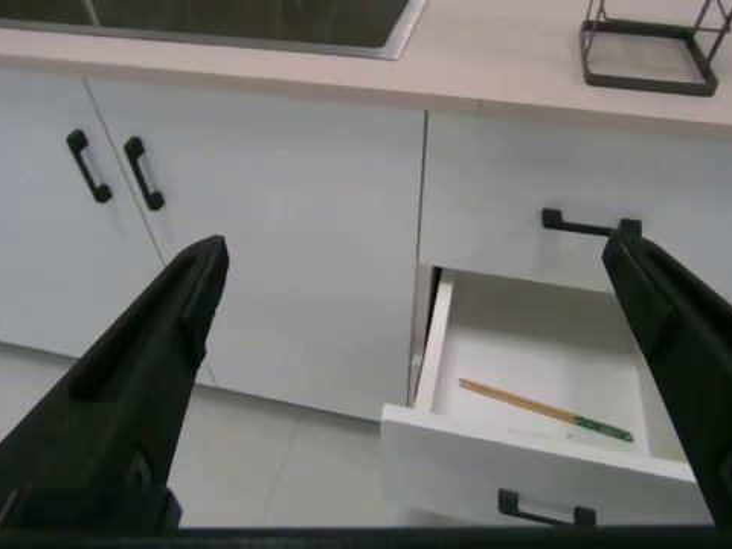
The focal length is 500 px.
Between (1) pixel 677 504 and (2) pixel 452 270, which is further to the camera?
(2) pixel 452 270

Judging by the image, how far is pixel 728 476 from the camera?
81mm

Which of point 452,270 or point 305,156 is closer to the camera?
point 305,156

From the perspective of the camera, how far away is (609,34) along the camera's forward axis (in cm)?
57.1

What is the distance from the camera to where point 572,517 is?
534mm

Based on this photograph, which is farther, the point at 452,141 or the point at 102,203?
the point at 102,203

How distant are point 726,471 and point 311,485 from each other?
984mm

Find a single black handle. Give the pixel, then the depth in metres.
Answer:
(586,226), 0.529 metres

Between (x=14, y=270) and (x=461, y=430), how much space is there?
33.14 inches

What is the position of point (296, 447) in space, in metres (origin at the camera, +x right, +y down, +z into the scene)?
(-0.141, 0.357, 1.023)

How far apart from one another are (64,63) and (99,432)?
61.0 centimetres

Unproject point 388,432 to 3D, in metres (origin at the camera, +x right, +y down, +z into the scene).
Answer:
(0.024, 0.164, 0.514)

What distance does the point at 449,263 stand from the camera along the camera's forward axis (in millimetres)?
636

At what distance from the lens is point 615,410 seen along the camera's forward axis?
2.252 feet

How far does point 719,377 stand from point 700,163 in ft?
1.585

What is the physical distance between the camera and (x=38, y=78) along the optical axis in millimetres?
595

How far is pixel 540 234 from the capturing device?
0.571 meters

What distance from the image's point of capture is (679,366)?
9.7 cm
